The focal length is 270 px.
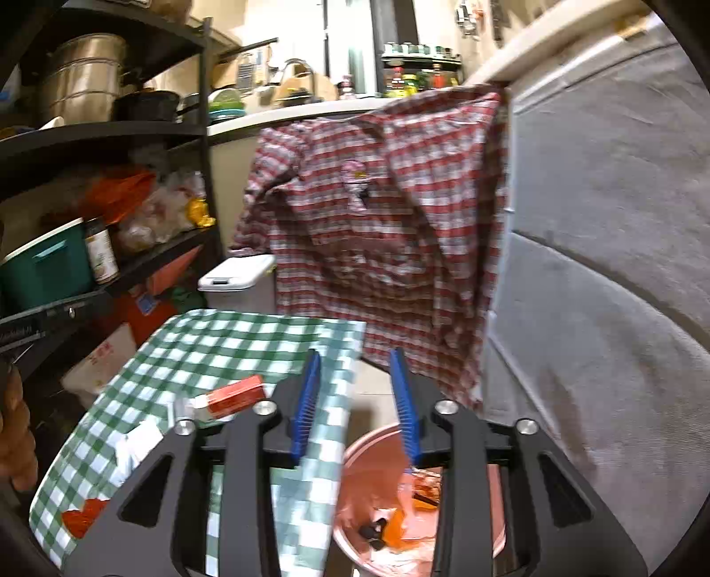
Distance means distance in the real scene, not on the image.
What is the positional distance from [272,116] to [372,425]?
96.8cm

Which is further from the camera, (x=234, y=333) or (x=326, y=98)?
(x=326, y=98)

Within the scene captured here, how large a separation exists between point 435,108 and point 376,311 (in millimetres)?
584

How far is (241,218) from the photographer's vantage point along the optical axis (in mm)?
821

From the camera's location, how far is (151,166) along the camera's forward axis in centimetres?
70.0

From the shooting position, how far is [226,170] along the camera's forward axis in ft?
2.627

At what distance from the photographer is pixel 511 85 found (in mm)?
303

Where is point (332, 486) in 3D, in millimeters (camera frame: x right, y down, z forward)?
(-25, 220, 248)

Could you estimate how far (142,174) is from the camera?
20.71 inches

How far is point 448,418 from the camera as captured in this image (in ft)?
0.233

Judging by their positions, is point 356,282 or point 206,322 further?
point 356,282

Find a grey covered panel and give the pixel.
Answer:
(599, 266)

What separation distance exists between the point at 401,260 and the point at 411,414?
0.603 metres

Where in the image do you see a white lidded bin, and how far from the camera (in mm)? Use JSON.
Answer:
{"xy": [235, 275], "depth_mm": 741}

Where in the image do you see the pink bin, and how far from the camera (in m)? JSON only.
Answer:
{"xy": [355, 453], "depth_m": 0.326}

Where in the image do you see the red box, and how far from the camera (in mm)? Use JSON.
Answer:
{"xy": [235, 395], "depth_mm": 337}

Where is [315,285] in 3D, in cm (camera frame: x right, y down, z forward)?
(-13.5, -1.7, 92.5)

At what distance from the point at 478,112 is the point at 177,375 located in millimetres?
729

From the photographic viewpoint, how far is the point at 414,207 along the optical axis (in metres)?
0.567

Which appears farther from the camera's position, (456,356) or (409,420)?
(456,356)

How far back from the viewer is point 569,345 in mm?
224

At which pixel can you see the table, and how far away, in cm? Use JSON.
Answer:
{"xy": [213, 346], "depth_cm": 48.4}
